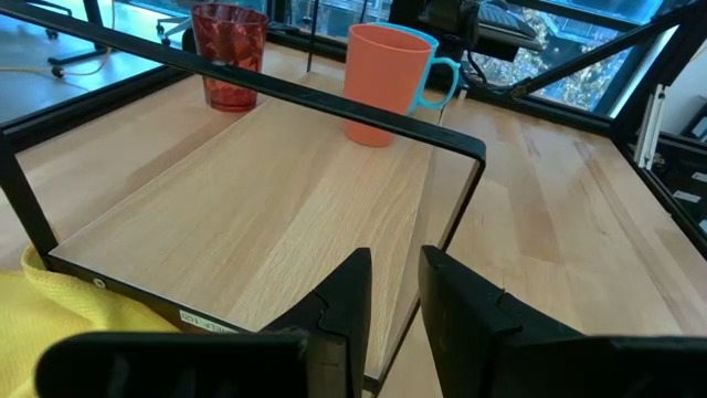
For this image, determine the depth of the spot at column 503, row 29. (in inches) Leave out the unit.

34.8

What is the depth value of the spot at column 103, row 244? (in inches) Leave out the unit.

8.4

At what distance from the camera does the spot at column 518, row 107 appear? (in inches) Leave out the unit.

27.3

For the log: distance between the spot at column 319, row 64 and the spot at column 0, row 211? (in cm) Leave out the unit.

53.9

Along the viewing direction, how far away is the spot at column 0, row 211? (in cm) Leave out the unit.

26.9

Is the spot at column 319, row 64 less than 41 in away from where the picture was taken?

Yep

